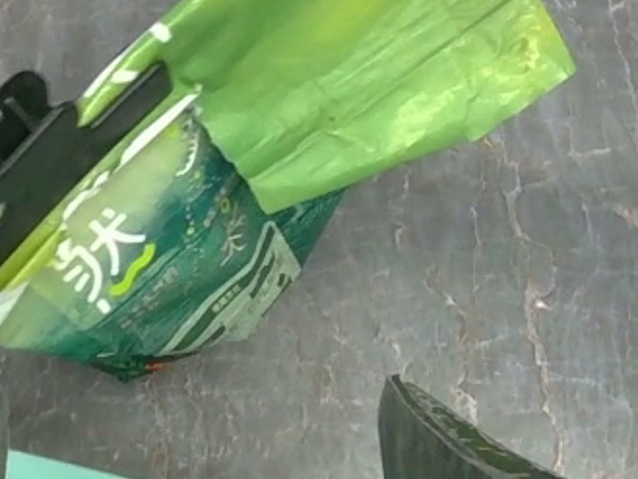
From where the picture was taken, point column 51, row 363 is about 401 mm away.
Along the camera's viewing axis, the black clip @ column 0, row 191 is 230 mm out.
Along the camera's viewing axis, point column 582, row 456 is 409 mm out.
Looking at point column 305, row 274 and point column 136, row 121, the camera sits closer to point column 136, row 121.
